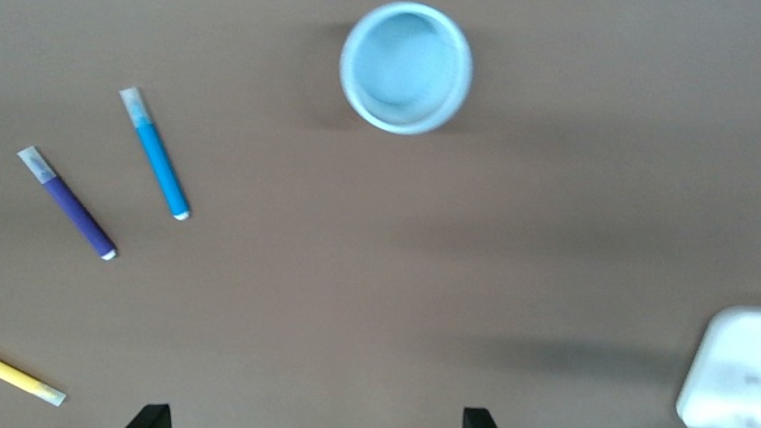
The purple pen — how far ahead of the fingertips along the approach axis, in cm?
Approx. 34.4 cm.
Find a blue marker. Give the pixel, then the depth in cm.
(x=157, y=155), 47.7 cm
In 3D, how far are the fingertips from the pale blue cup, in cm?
Approx. 35.6 cm.
